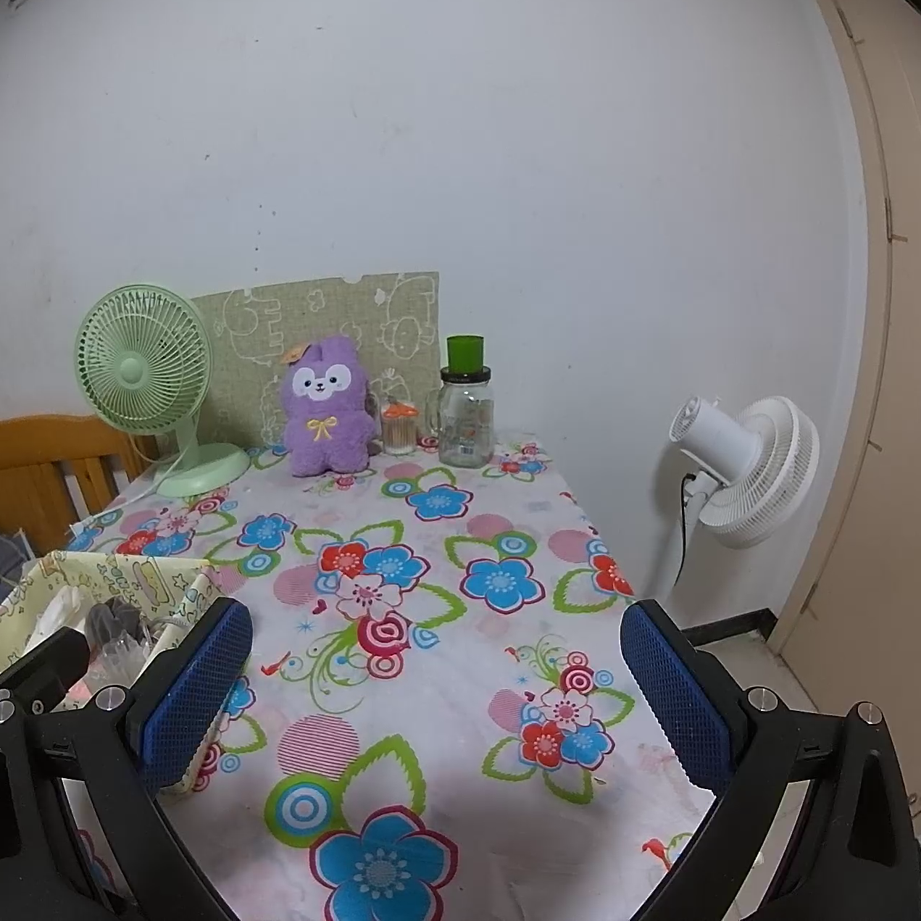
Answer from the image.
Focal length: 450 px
Can you confirm whether the purple plush is narrower than 0.31 meters? Return a boolean.
True

Across the image, toward the green fan at (142, 343), which way does the purple plush need to go? Left or right?
Left

Taking the purple plush as the fixed target, in which direction, right or left, must the white fan at (758, 458) travel within the frame?
Left

